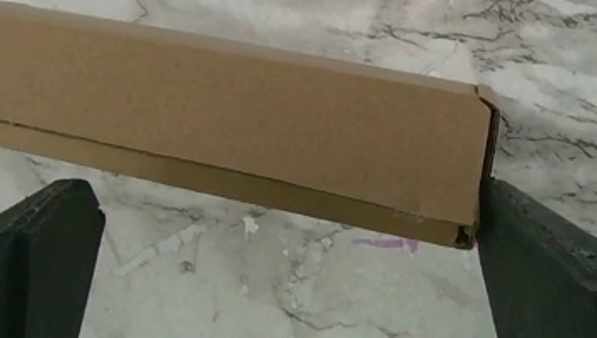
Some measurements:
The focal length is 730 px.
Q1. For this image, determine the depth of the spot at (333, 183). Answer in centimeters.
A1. About 13.5 cm

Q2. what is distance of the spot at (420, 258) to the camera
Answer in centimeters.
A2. About 28.7 cm

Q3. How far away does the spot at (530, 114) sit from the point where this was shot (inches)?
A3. About 10.5 in

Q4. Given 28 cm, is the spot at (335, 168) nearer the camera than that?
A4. Yep

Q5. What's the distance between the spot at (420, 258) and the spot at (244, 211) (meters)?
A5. About 0.078 m

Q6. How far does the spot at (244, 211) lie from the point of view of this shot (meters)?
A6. About 0.316 m

